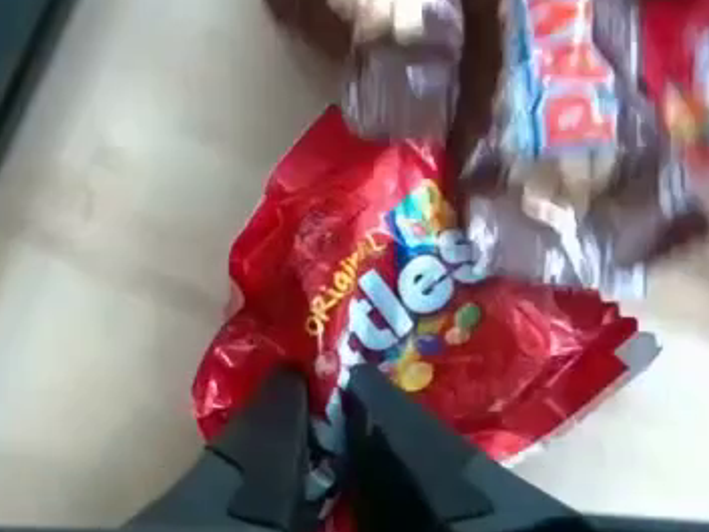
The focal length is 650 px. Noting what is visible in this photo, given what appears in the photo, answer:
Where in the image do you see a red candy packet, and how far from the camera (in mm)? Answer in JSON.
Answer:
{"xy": [434, 304], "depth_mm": 105}

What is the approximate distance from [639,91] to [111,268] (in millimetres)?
95

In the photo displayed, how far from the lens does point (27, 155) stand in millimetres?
108

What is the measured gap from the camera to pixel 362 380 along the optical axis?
9.6 cm

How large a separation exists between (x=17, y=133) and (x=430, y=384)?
0.082 metres

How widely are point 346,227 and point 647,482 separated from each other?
80 mm

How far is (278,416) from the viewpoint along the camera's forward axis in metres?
0.083

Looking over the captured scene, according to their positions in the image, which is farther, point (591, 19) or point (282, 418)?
point (591, 19)

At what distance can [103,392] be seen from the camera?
0.344ft

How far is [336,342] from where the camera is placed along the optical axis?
9.6 centimetres

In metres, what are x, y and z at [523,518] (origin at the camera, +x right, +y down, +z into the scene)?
(0.015, 0.024, 0.062)

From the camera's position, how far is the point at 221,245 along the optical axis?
0.378ft

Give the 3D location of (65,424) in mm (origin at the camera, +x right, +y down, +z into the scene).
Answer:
(-48, 26, 102)

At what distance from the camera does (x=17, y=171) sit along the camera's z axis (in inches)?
4.20

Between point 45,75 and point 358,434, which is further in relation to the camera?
point 45,75

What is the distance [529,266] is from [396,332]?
0.077 feet

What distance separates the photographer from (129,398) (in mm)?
106
